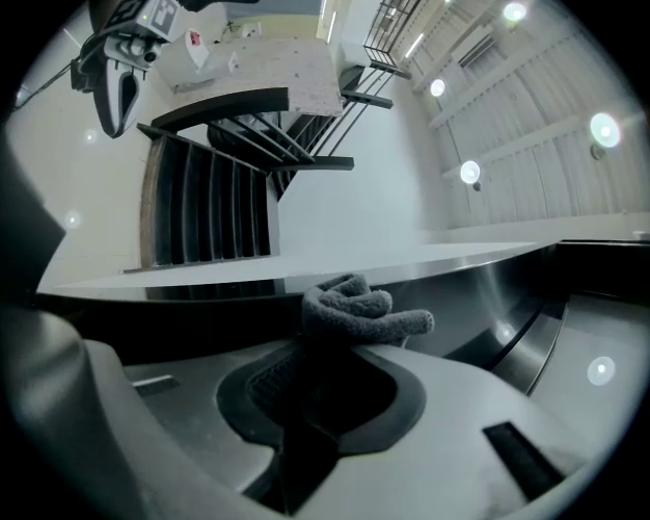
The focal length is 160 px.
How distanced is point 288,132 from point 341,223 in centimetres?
190.8

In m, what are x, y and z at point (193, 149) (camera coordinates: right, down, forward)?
(-1.302, -1.084, 1.044)

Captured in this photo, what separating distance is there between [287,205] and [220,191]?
158.4 centimetres

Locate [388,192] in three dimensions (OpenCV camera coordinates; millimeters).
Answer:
(1452, -1512, 3204)

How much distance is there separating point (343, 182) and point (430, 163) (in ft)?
8.81

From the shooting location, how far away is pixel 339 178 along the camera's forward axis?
3.02 meters

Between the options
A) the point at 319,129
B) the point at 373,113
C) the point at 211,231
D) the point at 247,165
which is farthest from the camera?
the point at 373,113

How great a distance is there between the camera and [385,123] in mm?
3007

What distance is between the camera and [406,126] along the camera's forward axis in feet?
10.20

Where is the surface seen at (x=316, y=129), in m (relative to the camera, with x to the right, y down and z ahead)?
(-0.149, -2.231, 2.175)

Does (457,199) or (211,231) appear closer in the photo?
(211,231)

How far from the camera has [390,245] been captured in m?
3.29

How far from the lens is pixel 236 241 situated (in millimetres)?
1614

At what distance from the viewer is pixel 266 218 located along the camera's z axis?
1986 millimetres

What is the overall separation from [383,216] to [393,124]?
2.62 meters

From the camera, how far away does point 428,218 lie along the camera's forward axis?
3.43 metres

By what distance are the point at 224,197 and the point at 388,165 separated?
11.270ft

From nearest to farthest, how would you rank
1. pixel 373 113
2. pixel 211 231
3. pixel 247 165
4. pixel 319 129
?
pixel 211 231 → pixel 247 165 → pixel 319 129 → pixel 373 113

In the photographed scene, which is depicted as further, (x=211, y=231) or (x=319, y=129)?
(x=319, y=129)

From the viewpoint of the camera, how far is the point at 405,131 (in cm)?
311.6

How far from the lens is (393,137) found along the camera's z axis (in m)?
3.08

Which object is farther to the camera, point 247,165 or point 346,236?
point 346,236

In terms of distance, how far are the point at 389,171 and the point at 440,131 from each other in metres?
2.51
